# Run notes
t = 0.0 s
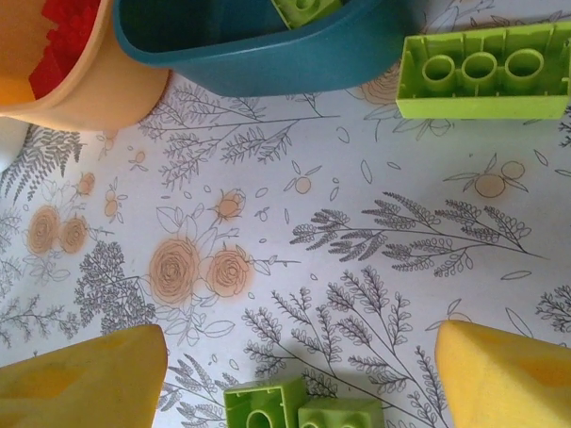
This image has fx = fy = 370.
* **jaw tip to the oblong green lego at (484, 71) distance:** 13.4 cm.
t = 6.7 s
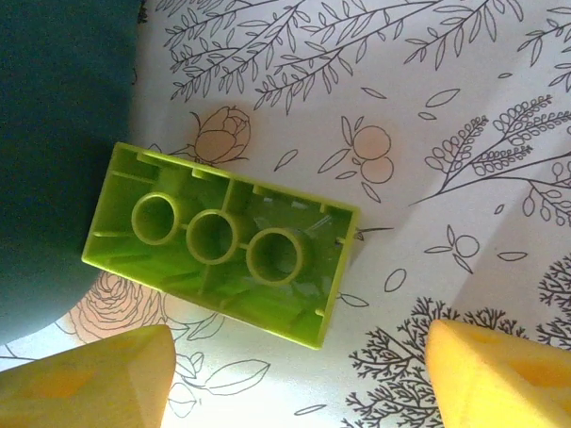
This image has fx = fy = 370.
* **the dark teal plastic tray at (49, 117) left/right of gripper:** Left.
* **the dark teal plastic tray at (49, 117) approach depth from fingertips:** 1.5 cm.
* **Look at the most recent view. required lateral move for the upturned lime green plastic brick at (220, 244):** Left.
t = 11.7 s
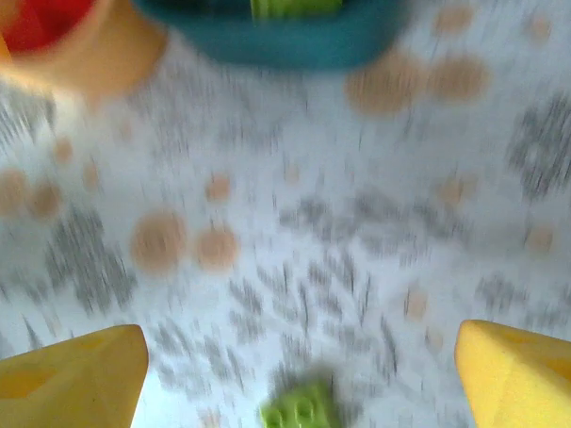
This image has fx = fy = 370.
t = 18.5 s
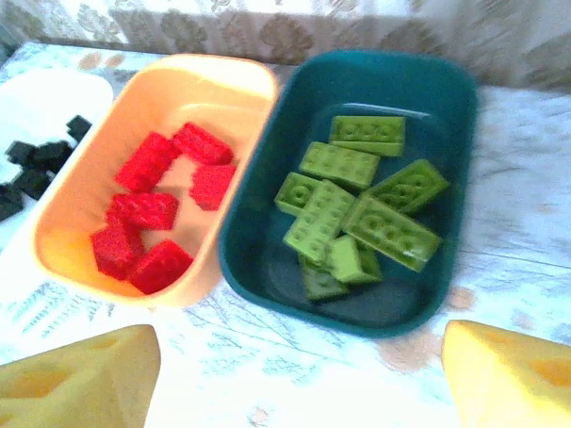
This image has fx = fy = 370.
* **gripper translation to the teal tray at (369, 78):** Right by 7.1 cm; up by 3.0 cm; forward by 29.7 cm.
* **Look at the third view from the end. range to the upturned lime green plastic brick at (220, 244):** 10.7 cm.
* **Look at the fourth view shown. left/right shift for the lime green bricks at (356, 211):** Right by 4.7 cm.
